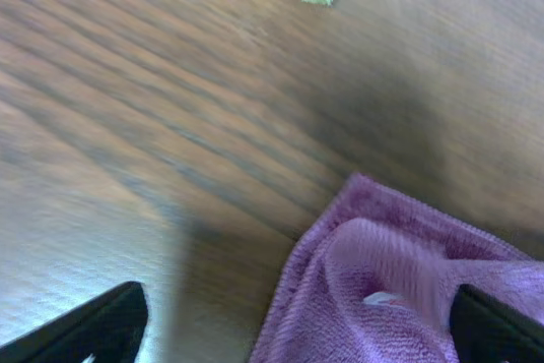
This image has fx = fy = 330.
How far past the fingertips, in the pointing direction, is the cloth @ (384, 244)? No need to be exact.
5cm.
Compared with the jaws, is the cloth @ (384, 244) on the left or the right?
Right.
